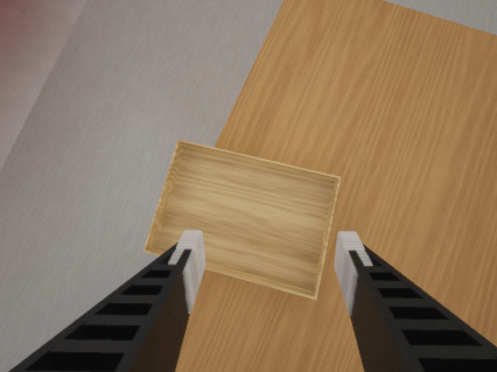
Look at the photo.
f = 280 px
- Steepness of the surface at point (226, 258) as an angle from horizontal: 0 deg
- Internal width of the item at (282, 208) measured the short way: 4 inches
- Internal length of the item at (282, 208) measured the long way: 5 inches
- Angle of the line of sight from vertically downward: 9 deg
